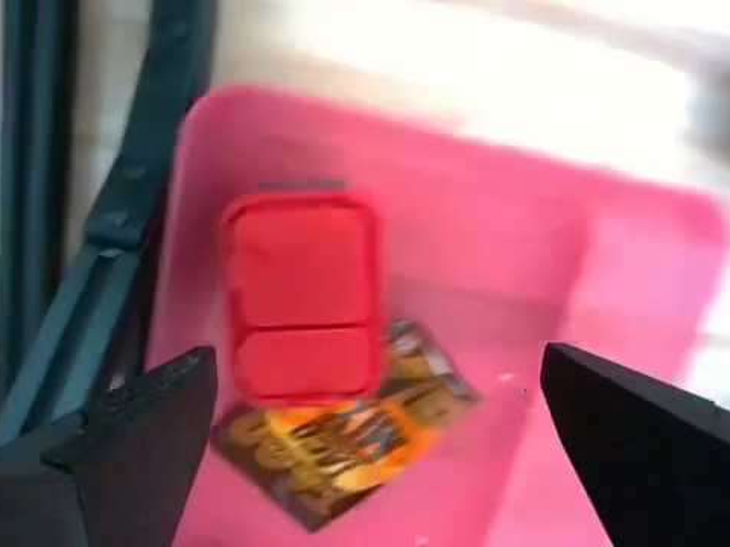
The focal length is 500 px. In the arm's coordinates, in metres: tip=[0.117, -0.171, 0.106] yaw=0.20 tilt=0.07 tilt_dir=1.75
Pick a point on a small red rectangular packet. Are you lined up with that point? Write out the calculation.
Small red rectangular packet: pixel (303, 297)
Spot straight below the gripper: (370, 306)
Gap right in the image ≈ -0.020 m
Gap up in the image ≈ 0.003 m
Image right, in the arm's axes = (cos(yaw), sin(yaw)) = (cos(0.20), sin(0.20)) = (0.980, 0.199)
Image up, in the arm's axes = (-sin(yaw), cos(yaw)) = (-0.199, 0.980)
Move = gap right × image right + gap up × image up = -0.020 × (0.980, 0.199) + 0.003 × (-0.199, 0.980) = (-0.020, -0.001) m
Goal = tip + move = (0.117, -0.171) + (-0.020, -0.001) = (0.097, -0.172) m
Distance to move = √((-0.020)² + (-0.001)²) = 0.02002 m
Lined up (within 0.02 m)? 0.02002 ≥ 0.02, so no
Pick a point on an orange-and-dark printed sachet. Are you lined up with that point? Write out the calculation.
Orange-and-dark printed sachet: pixel (347, 426)
Spot straight below the gripper: (370, 306)
Gap right in the image ≈ -0.005 m
Gap up in the image ≈ -0.082 m
Image right, in the arm's axes = (cos(yaw), sin(yaw)) = (cos(0.20), sin(0.20)) = (0.980, 0.199)
Image up, in the arm's axes = (-sin(yaw), cos(yaw)) = (-0.199, 0.980)
Move = gap right × image right + gap up × image up = -0.005 × (0.980, 0.199) + (-0.082) × (-0.199, 0.980) = (0.011, -0.081) m
Goal = tip + move = (0.117, -0.171) + (0.011, -0.081) = (0.128, -0.252) m
Distance to move = √(0.011² + (-0.081)²) = 0.082 m
Lined up (within 0.02 m)? 0.082 ≥ 0.02, so no
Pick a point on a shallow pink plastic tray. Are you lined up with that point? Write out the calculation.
Shallow pink plastic tray: pixel (636, 325)
Spot straight below the gripper: (370, 306)
Gap right in the image ≈ 0.138 m
Gap up in the image ≈ -0.041 m
Image right, in the arm's axes = (cos(yaw), sin(yaw)) = (cos(0.20), sin(0.20)) = (0.980, 0.199)
Image up, in the arm's axes = (-sin(yaw), cos(yaw)) = (-0.199, 0.980)
Move = gap right × image right + gap up × image up = 0.138 × (0.980, 0.199) + (-0.041) × (-0.199, 0.980) = (0.143, -0.013) m
Goal = tip + move = (0.117, -0.171) + (0.143, -0.013) = (0.260, -0.184) m
Distance to move = √(0.143² + (-0.013)²) = 0.144 m
Lined up (within 0.02 m)? 0.144 ≥ 0.02, so no
